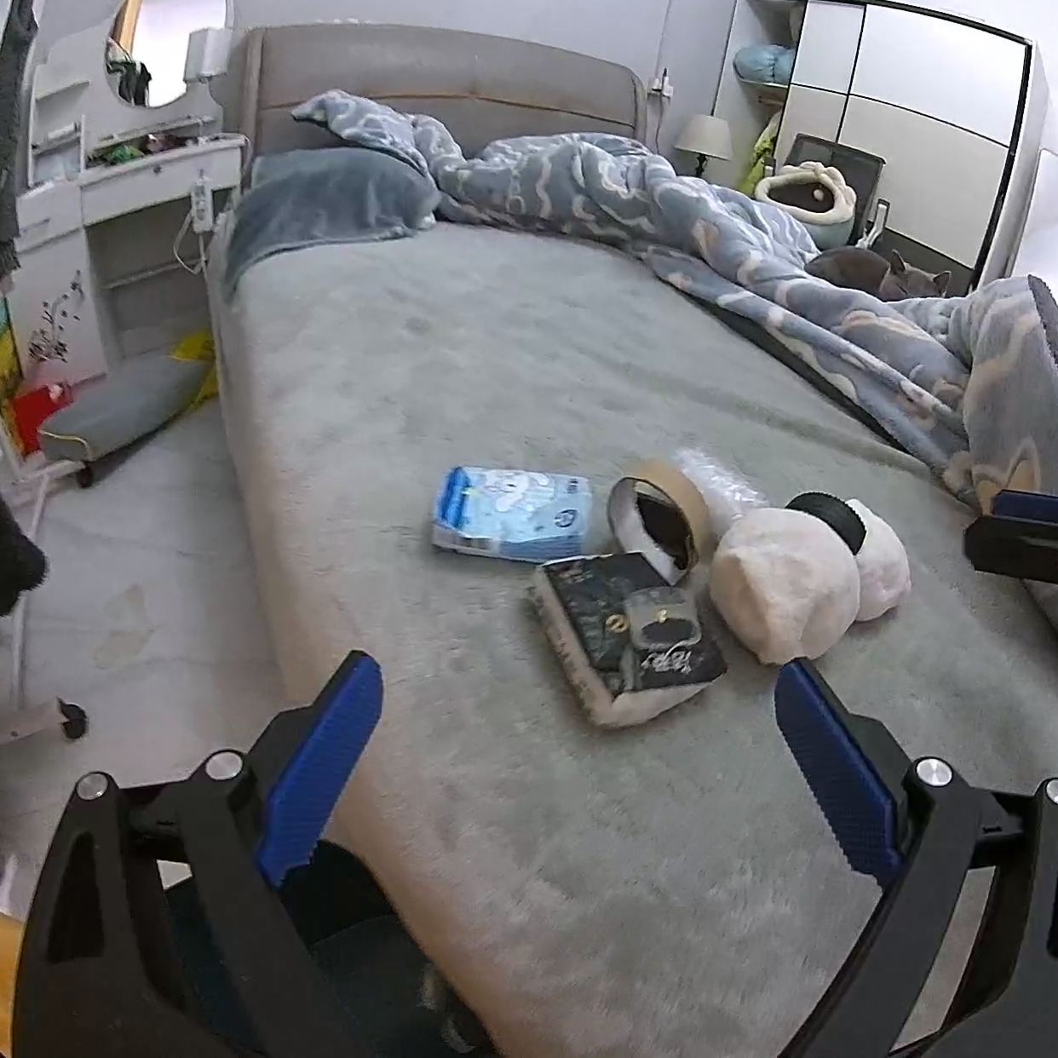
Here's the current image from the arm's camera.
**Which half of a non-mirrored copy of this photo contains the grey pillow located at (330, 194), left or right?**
left

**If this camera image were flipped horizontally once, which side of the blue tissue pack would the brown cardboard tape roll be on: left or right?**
left

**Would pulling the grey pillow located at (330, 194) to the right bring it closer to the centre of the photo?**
yes

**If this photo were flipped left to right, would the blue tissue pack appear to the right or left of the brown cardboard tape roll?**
right

